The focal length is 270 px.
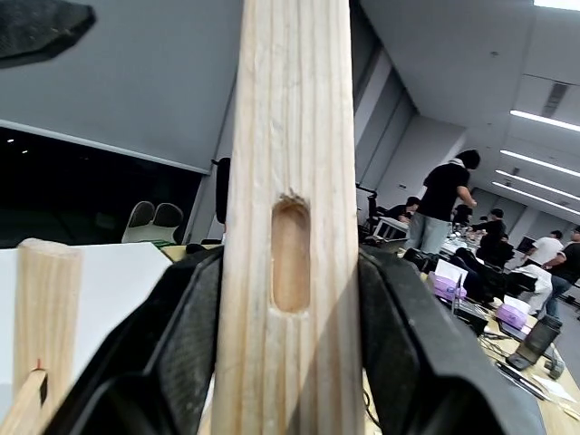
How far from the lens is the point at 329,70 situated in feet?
0.325

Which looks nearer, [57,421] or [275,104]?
[57,421]

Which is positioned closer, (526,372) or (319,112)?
(319,112)

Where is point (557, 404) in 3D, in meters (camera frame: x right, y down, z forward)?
(0.811, 0.518, 0.809)

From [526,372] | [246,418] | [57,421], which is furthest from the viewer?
[526,372]

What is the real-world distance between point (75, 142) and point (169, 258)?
99.1 centimetres

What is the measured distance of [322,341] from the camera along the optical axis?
0.244 ft

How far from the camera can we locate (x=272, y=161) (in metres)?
0.089

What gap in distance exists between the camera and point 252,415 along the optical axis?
69 mm

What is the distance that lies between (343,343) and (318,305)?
0.012m

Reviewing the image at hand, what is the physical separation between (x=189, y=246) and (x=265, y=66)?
712 mm

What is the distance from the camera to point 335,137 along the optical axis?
9.3 centimetres

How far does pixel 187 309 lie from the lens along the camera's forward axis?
0.061 m

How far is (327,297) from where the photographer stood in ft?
0.255

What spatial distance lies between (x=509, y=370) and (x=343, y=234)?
1164 millimetres

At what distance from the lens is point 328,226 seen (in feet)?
0.275

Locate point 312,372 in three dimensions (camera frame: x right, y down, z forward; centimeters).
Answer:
(0.6, 3.6, 7.2)

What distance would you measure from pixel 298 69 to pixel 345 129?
0.028 metres

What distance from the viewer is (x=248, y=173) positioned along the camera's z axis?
8.7cm

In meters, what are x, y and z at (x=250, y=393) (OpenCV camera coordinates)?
(-0.010, 0.041, 0.070)

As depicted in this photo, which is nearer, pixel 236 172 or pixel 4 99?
pixel 236 172

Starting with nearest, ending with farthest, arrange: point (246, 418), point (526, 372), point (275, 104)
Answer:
point (246, 418), point (275, 104), point (526, 372)

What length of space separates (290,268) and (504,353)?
1292 mm
